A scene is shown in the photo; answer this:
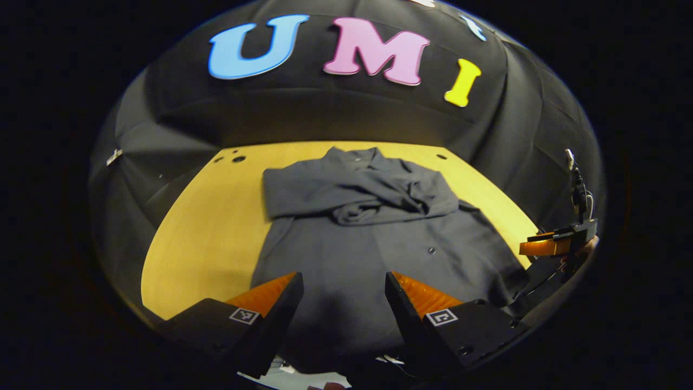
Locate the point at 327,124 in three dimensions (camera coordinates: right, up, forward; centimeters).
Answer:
(-7.1, 32.8, 61.5)

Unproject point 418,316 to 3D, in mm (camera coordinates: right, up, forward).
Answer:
(40, -74, 69)

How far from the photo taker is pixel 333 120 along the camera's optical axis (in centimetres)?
60.2

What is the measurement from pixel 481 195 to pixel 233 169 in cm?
84.3

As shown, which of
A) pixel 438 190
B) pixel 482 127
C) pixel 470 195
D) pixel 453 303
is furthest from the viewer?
pixel 482 127

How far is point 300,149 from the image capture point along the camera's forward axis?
2.010 feet

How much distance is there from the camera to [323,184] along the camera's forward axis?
0.359 m

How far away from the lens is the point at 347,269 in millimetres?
244

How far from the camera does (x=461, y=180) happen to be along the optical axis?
1.753ft

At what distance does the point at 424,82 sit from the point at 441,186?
47.0 centimetres

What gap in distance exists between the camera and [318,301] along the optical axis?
0.196 meters

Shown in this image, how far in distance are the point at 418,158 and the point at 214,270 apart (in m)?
0.740

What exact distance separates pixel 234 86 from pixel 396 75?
1.846ft

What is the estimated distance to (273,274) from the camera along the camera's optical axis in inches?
8.71

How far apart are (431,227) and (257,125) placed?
686 millimetres

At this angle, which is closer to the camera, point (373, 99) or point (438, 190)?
point (438, 190)

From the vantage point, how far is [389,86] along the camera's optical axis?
0.486m

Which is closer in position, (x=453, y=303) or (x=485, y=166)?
(x=453, y=303)

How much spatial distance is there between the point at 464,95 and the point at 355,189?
0.725 meters

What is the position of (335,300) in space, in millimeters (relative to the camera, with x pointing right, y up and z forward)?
(-15, -158, 200)

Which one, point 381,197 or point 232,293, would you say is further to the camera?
point 381,197

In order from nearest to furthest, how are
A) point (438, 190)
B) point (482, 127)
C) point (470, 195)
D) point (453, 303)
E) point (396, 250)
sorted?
point (453, 303) → point (396, 250) → point (438, 190) → point (470, 195) → point (482, 127)

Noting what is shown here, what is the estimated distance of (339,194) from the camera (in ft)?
1.120
